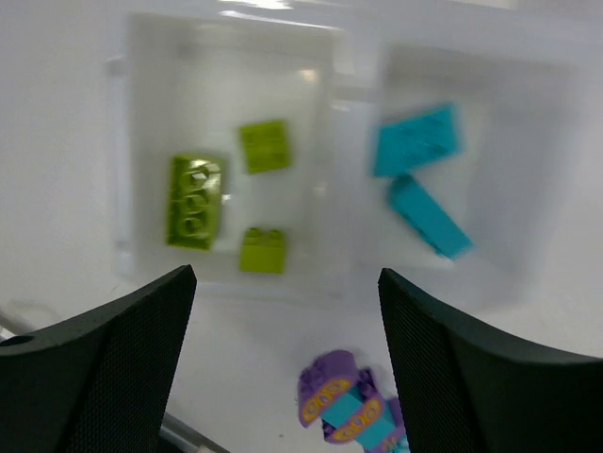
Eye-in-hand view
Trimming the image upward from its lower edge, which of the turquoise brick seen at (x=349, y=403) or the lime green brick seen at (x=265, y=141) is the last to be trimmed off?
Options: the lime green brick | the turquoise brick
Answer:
the lime green brick
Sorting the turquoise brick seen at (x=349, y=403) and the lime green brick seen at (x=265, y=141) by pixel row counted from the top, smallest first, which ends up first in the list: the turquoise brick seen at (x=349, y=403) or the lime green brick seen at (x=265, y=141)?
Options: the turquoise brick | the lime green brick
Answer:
the lime green brick
